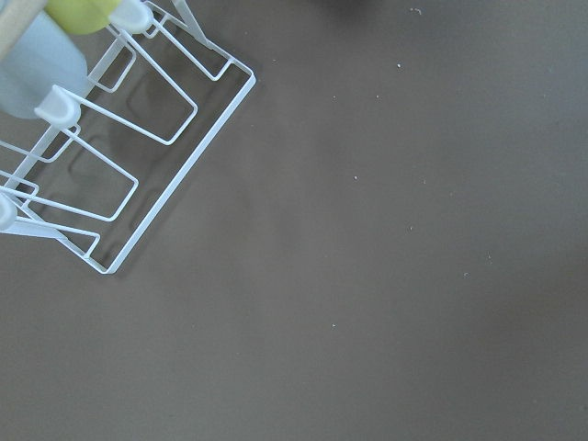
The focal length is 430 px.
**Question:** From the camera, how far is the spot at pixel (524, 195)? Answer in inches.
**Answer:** ~14.6 in

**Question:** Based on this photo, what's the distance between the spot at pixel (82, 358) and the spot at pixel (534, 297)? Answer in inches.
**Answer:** ~15.9 in

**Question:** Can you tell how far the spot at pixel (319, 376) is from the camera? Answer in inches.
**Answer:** ~14.6 in

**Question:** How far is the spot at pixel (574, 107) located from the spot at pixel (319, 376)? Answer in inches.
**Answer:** ~12.8 in

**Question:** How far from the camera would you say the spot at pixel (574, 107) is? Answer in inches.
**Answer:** ~14.8 in

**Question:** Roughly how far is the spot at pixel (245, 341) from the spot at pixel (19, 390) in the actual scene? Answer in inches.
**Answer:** ~8.5 in

